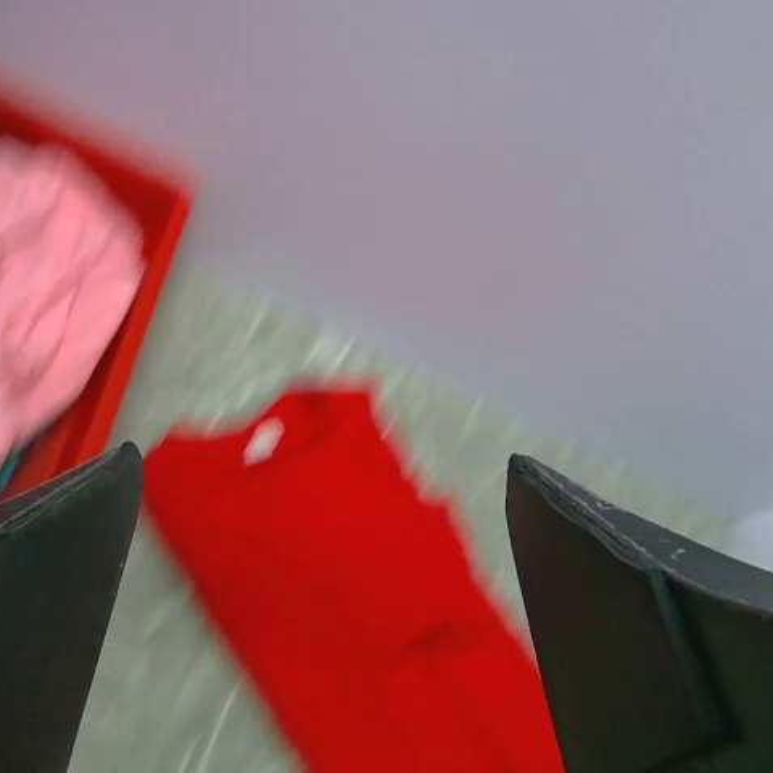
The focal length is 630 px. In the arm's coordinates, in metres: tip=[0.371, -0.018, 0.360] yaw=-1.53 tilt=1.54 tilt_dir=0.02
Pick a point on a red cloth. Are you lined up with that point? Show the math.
Red cloth: pixel (334, 578)
Going straight down, the gripper lands at: (41, 709)
Offset right in the image ≈ 0.197 m
Offset up in the image ≈ 0.120 m
Image right, in the arm's axes = (cos(yaw), sin(yaw)) = (cos(-1.53), sin(-1.53)) = (0.041, -0.999)
Image up, in the arm's axes = (-sin(yaw), cos(yaw)) = (0.999, 0.041)
Move = offset right * image right + offset up * image up = 0.197 * (0.041, -0.999) + 0.120 * (0.999, 0.041) = (0.128, -0.192) m
Target = tip + move = (0.371, -0.018) + (0.128, -0.192) = (0.499, -0.210) m
Distance to move = sqrt(0.128^2 + (-0.192)^2) = 0.231 m
Lined up (within 0.02 m)? 0.231 >= 0.02, so no
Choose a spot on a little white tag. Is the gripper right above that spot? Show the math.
Little white tag: pixel (269, 434)
Going straight down, the gripper lands at: (41, 709)
Offset right in the image ≈ 0.125 m
Offset up in the image ≈ 0.239 m
Image right, in the arm's axes = (cos(yaw), sin(yaw)) = (cos(-1.53), sin(-1.53)) = (0.041, -0.999)
Image up, in the arm's axes = (-sin(yaw), cos(yaw)) = (0.999, 0.041)
Move = offset right * image right + offset up * image up = 0.125 * (0.041, -0.999) + 0.239 * (0.999, 0.041) = (0.244, -0.115) m
Target = tip + move = (0.371, -0.018) + (0.244, -0.115) = (0.615, -0.133) m
Distance to move = sqrt(0.244^2 + (-0.115)^2) = 0.270 m
Lined up (within 0.02 m)? 0.270 >= 0.02, so no
